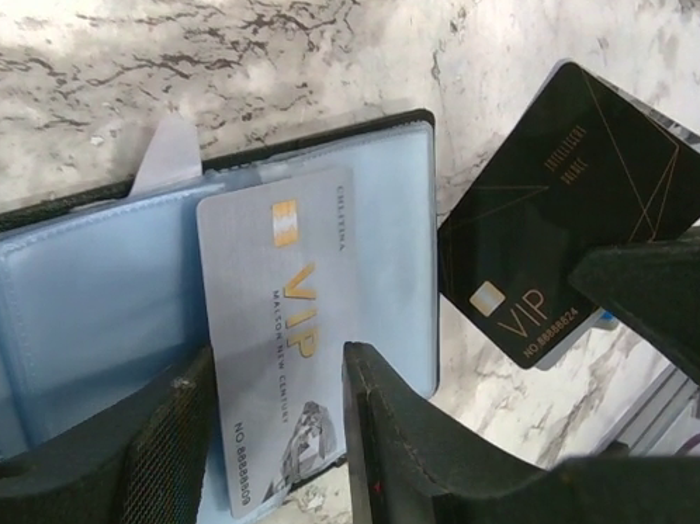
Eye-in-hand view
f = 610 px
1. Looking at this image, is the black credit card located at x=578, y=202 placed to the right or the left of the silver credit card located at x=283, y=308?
Right.
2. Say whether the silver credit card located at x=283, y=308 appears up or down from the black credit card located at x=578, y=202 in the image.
Down.
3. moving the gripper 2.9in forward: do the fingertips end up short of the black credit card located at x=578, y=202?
No.
